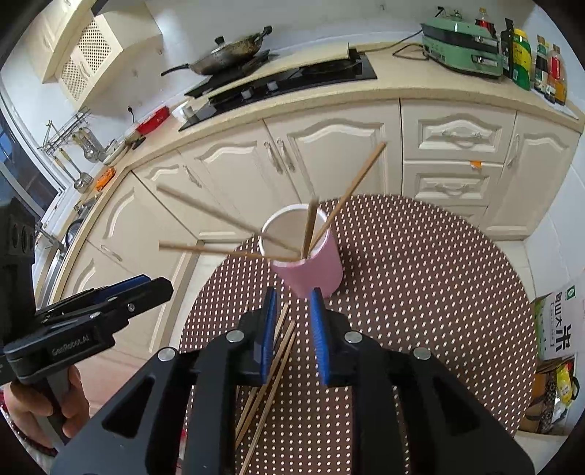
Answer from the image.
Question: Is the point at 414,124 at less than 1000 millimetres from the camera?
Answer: yes

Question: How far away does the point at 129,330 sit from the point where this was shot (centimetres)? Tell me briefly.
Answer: The point at 129,330 is at a depth of 88.2 centimetres.

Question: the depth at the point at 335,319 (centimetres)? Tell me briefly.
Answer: Measured from the camera, the point at 335,319 is 9.7 centimetres away.

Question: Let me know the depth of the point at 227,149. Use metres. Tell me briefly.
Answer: From the viewpoint of this photo, the point at 227,149 is 0.732 metres away.

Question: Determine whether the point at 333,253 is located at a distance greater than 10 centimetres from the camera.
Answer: yes

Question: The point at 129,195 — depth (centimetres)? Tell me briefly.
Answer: The range from the camera to the point at 129,195 is 91.5 centimetres.

